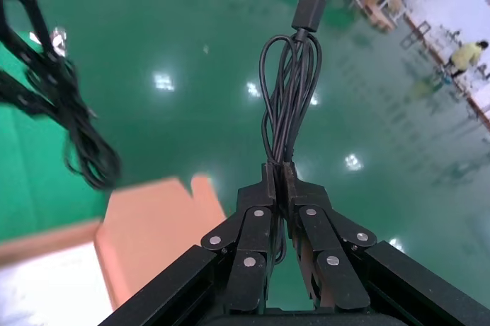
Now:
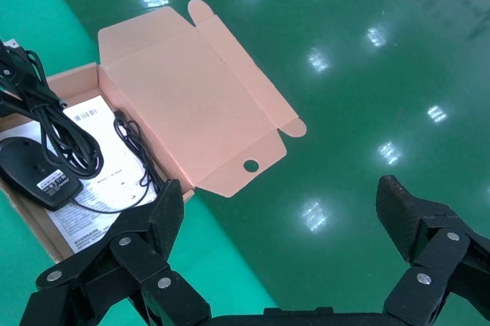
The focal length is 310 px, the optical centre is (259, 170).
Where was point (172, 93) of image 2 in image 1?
[158, 265]
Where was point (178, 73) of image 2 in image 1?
[168, 245]
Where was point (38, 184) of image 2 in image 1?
out of view
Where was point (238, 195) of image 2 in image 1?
out of view
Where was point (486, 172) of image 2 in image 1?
out of view
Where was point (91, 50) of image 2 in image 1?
[98, 204]
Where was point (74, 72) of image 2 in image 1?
[77, 232]
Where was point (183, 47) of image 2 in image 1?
[178, 218]
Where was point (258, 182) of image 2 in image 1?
out of view
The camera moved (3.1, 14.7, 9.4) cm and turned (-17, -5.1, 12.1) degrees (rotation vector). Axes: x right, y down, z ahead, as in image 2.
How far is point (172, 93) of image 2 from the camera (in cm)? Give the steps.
Same point in image 1: (158, 265)
Lens distortion: small
Corrected for the turn = (158, 265) rotated by (17, 5.1, -12.1) degrees = (203, 184)
Disparity in y = 184 - 93 = 91 px
Pixels from centre = 184 - 170 = 14 px
Depth = (focal length × move down - pixels from centre × move ahead) / disparity = (310 × 14.7 - 14 × 9.4) / 91 = (4557 - 131.6) / 91 = 4425.4 / 91 = 48.6 cm
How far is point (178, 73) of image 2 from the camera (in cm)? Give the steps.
Same point in image 1: (168, 245)
Lens distortion: small
Corrected for the turn = (168, 245) rotated by (17, 5.1, -12.1) degrees = (207, 165)
Disparity in y = 165 - 73 = 92 px
Pixels from centre = 165 - 170 = -5 px
Depth = (focal length × move down - pixels from centre × move ahead) / disparity = (310 × 14.7 - (-5) × 9.4) / 92 = (4557 - (-47)) / 92 = 4604 / 92 = 50.0 cm
